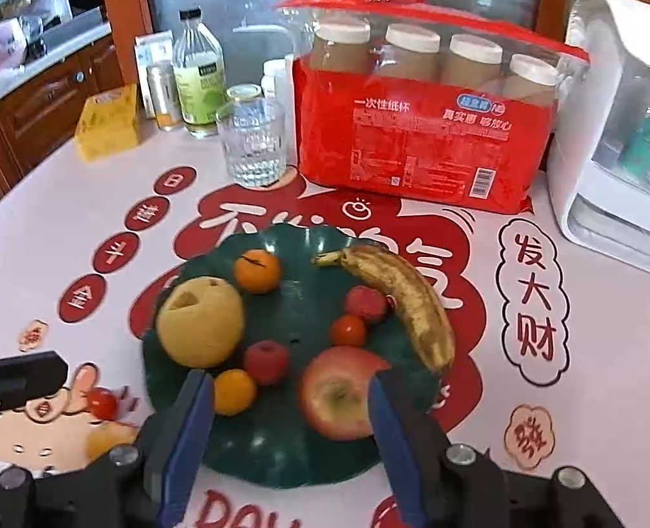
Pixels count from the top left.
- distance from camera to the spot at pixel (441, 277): 37.9 centimeters
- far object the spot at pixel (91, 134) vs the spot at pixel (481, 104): the spot at pixel (91, 134)
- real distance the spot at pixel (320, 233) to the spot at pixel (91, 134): 40.9 centimeters
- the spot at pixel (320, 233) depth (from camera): 37.7 centimeters
